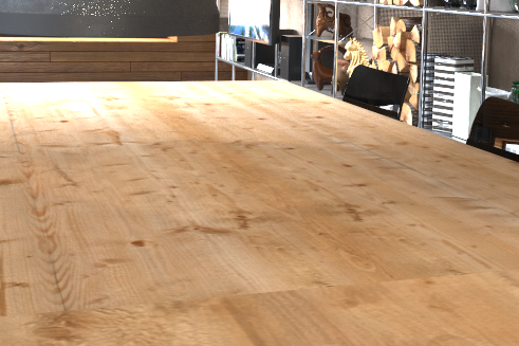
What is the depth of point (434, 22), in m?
4.666
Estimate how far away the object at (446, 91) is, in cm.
439.9
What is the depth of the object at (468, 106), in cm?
421.9
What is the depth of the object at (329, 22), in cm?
591.8
